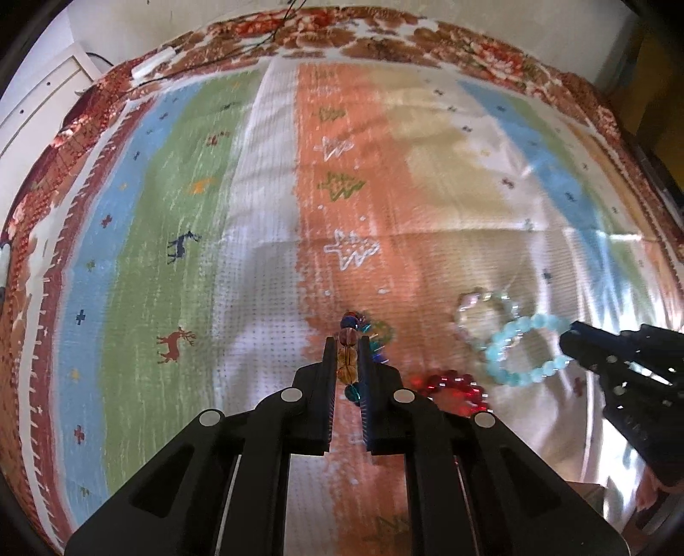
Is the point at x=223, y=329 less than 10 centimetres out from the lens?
no
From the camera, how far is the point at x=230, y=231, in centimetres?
About 20.1 centimetres.
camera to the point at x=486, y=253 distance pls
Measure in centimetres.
20.8 centimetres or so.
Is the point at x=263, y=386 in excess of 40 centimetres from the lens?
no
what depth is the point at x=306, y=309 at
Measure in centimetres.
Roughly 17.9 centimetres from the viewpoint.
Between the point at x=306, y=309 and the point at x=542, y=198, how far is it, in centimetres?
It comes to 30.6 centimetres.
